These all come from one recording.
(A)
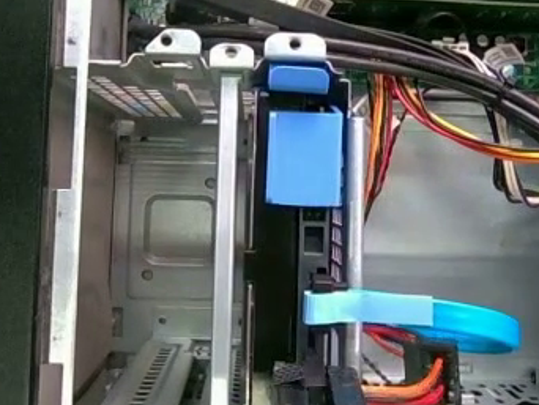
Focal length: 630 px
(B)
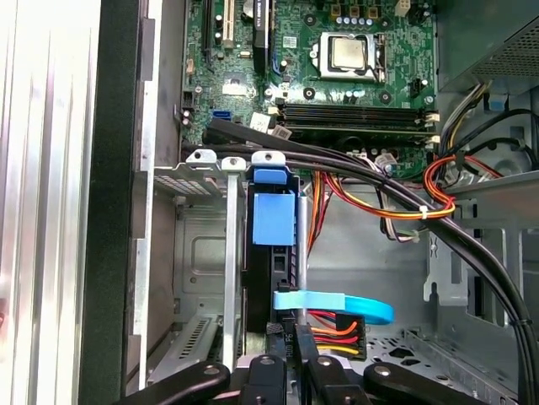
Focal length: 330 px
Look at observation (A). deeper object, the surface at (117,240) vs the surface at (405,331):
The surface at (117,240)
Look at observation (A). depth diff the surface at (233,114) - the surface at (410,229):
-15.7 cm
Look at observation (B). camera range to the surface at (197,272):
31.6 cm
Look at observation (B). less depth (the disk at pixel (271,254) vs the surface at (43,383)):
The disk at pixel (271,254)
